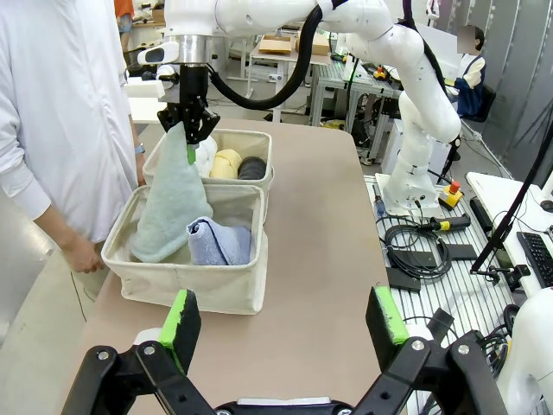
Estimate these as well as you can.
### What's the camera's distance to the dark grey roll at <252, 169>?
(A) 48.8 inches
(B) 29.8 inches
(B)

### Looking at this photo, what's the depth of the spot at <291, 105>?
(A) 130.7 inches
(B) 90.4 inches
(A)

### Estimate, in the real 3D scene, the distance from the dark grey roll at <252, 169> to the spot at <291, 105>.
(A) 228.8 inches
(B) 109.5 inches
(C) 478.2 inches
(B)

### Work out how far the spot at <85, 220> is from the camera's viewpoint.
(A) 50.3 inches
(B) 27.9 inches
(B)

